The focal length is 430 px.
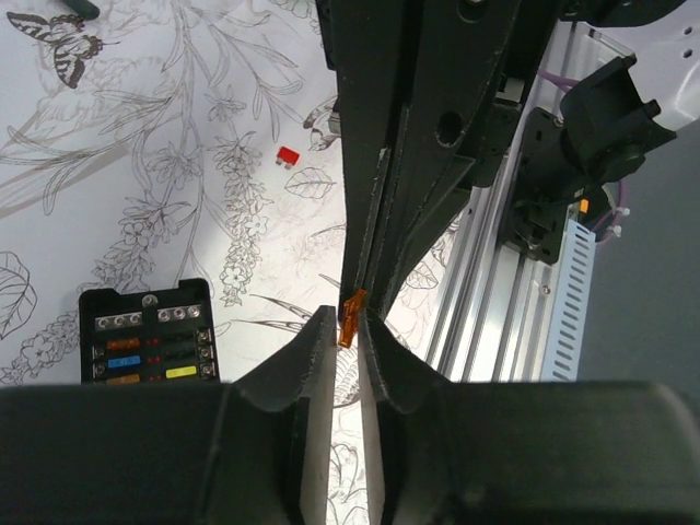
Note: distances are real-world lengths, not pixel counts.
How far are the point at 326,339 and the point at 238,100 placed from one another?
1.202 feet

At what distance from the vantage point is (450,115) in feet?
0.412

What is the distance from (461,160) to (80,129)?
342mm

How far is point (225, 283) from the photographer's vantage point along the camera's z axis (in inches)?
13.91

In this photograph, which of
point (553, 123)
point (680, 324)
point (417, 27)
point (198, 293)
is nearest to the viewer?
point (417, 27)

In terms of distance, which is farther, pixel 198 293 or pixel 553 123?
pixel 553 123

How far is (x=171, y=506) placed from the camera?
0.095 feet

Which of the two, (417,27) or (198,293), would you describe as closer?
(417,27)

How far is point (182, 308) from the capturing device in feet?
1.028

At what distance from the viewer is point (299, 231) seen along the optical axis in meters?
0.387

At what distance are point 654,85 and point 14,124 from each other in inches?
20.05

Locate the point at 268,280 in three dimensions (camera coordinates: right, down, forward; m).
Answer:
(-0.070, 0.014, 0.365)

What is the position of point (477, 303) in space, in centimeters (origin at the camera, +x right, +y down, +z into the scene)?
(12.3, 3.8, 41.5)

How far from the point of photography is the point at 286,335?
35.4 centimetres

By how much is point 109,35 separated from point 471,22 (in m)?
0.414

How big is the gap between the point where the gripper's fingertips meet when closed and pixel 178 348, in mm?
197

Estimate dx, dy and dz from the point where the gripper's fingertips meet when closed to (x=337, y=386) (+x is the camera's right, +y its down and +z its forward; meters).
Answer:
(-0.005, 0.083, 0.202)

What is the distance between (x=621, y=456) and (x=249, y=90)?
0.447m

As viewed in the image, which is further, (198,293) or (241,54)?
(241,54)

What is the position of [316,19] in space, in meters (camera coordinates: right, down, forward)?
(-0.038, -0.274, 0.475)

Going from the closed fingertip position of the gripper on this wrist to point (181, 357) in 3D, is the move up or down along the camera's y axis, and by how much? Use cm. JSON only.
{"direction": "down", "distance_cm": 4.8}

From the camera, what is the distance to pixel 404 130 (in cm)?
13.1

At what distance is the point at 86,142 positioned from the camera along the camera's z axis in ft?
1.173

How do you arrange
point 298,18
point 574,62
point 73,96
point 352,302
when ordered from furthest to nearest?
point 574,62, point 298,18, point 73,96, point 352,302

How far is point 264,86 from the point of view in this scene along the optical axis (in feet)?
1.399

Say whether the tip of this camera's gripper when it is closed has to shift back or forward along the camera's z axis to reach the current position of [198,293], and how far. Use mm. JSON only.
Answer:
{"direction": "forward", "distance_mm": 171}

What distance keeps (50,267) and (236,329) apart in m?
0.146
